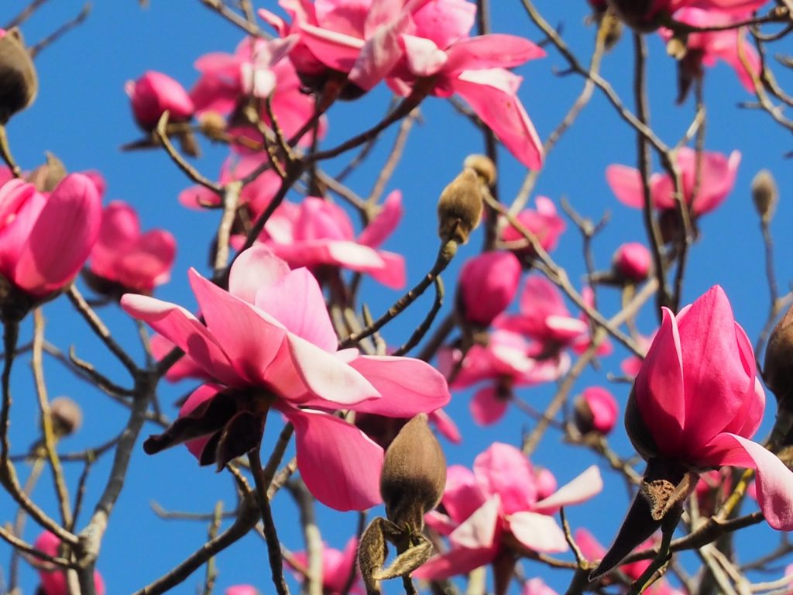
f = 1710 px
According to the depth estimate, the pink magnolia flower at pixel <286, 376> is 85.1cm from the camera.
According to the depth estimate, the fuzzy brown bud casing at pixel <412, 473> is 82.4cm from the camera.
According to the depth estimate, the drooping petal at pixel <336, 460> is 88.0cm from the camera.
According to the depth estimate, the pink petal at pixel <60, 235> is 95.9cm from the camera.
